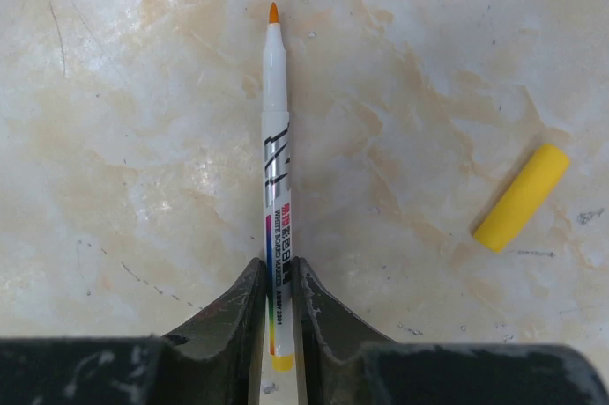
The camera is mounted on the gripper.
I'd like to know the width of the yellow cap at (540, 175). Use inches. 0.5 in.
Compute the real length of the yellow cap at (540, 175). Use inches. 1.6 in.
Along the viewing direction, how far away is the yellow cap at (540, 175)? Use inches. 5.3 in.
